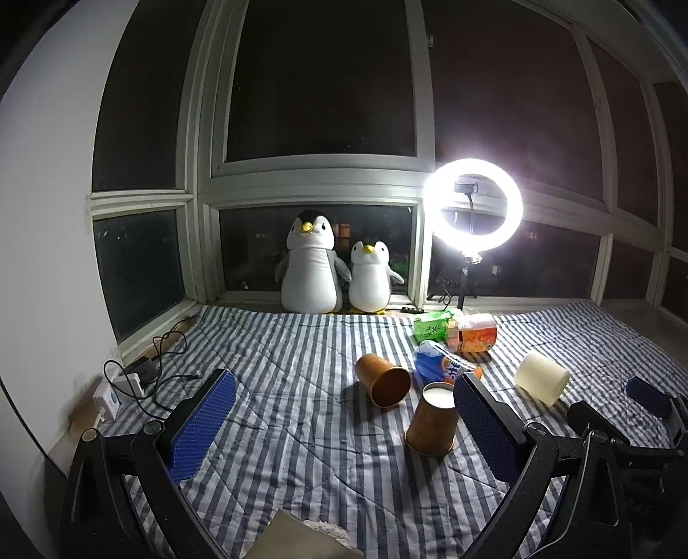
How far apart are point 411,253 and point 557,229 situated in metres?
0.627

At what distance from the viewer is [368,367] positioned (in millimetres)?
423

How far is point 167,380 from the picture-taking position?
0.420m

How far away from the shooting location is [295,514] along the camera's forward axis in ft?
0.711

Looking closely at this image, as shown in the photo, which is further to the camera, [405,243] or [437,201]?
[405,243]

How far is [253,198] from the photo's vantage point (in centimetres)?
74.8

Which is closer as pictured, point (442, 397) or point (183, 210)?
point (442, 397)

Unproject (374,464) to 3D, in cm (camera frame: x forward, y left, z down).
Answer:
(29.1, -3.8, 22.2)

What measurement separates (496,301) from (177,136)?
4.049 ft

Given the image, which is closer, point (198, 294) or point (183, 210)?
point (183, 210)

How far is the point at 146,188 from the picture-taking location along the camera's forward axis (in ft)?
1.811

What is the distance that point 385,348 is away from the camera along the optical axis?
1.894ft

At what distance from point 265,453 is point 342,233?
0.662 meters

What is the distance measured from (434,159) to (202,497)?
0.938 m

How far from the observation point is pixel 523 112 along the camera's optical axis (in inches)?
24.41

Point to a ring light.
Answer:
[473, 204]

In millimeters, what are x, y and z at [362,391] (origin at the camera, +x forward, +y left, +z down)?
(441, -30, 171)

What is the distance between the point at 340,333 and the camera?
0.641 m
